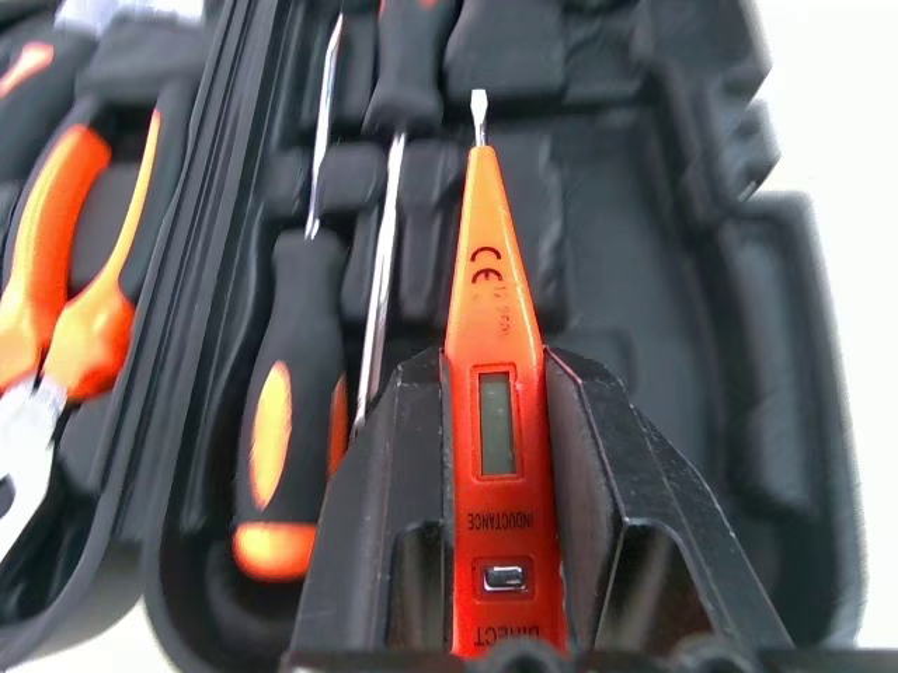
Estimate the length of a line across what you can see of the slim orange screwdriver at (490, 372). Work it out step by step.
Real size ≈ 1.5 cm
Edge pixels: (448, 374), (543, 371)
Size in the image = √((543 - 448)² + (374 - 371)²) = 95 px
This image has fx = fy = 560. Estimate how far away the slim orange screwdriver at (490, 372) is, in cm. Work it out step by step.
Depth = focal length × real size / size in the image = 560 × 1.5 / 95 = 8.8 cm
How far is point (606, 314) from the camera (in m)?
0.140
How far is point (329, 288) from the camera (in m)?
0.142
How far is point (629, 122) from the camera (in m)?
0.159
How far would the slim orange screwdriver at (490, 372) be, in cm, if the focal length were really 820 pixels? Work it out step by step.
Depth = focal length × real size / size in the image = 820 × 1.5 / 95 = 12.9 cm
